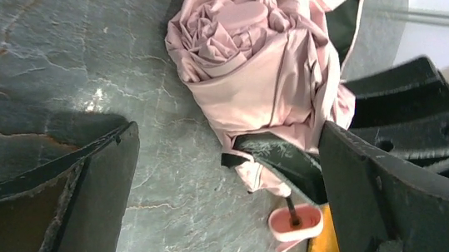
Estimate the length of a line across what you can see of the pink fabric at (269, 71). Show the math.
Physical span: about 7.8 cm
Endpoints: (169, 56), (340, 83)
Span in the image = sqrt((340 - 169)^2 + (83 - 56)^2) = 173 px
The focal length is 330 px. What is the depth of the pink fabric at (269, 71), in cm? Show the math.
Distance = focal length * physical span / span in the image = 330 * 7.8 / 173 = 14.9 cm
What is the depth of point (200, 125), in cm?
19.6
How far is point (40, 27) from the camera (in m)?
0.108
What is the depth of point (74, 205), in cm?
8.8
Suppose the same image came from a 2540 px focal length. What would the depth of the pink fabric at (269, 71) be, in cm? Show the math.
Distance = focal length * physical span / span in the image = 2540 * 7.8 / 173 = 114.5 cm
